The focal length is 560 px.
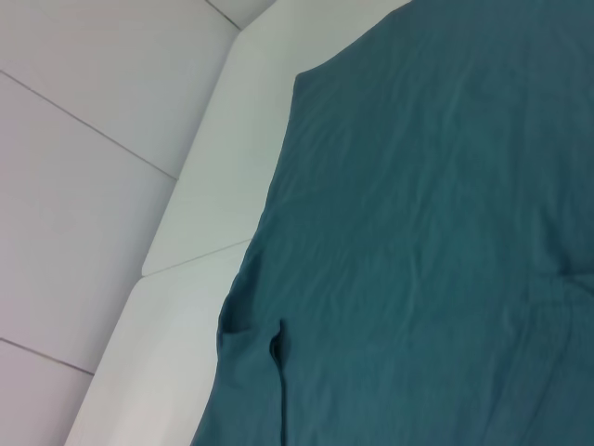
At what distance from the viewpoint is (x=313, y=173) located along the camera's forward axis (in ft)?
2.184

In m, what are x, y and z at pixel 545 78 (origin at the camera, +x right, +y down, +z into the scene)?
(0.192, -0.116, 0.450)

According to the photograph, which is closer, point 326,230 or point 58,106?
point 326,230

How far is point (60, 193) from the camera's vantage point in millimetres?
943

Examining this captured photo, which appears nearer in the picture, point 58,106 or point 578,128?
point 578,128

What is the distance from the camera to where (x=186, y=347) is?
2.297 ft

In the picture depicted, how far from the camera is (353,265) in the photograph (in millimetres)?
519

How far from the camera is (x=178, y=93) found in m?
1.107

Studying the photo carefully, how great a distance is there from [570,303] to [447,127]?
0.221 metres

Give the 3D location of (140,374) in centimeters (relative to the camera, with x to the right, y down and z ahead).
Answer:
(-21.8, 20.2, 76.2)

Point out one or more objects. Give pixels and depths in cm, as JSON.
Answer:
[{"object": "shirt", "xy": [427, 232], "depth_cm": 46.5}]

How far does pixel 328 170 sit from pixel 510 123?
232 millimetres

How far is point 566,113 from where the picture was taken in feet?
1.363

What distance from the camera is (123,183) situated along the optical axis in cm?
101.2

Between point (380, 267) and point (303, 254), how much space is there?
0.398 ft

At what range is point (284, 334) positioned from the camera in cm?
54.7

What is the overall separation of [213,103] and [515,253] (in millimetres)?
837

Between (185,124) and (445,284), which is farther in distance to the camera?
(185,124)
